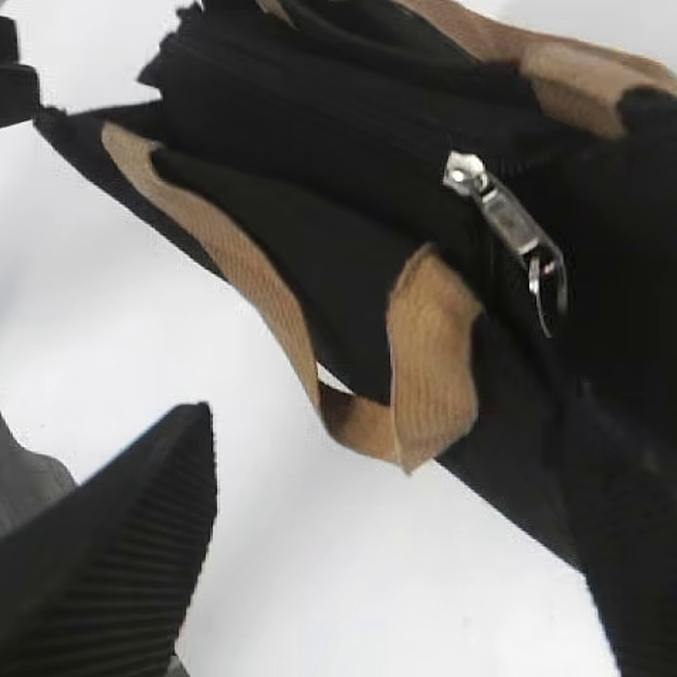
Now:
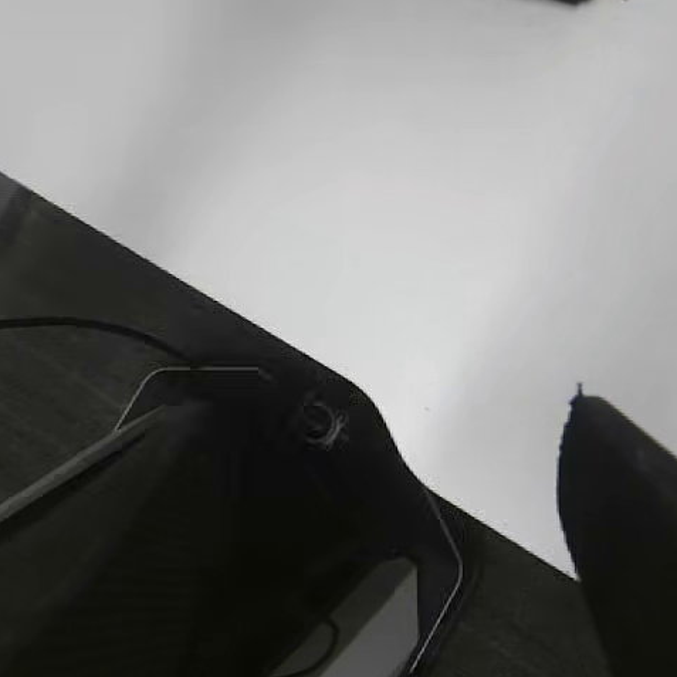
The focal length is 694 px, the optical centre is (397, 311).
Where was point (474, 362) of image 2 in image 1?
out of view
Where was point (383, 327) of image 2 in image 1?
out of view
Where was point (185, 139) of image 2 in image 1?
[236, 573]
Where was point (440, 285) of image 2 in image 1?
out of view
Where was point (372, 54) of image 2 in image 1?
[409, 552]
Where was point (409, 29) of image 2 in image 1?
[447, 538]
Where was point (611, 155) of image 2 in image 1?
out of view
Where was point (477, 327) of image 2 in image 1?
out of view
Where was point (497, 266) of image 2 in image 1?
out of view
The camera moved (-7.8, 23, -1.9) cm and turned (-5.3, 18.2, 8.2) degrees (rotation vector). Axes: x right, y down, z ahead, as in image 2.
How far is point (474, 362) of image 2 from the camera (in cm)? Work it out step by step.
Match in image 1: out of view, so can't triangulate
Depth by eye ≈ 33.8 cm
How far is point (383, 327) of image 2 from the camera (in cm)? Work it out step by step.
Match in image 1: out of view, so can't triangulate
Depth by eye ≈ 35.1 cm
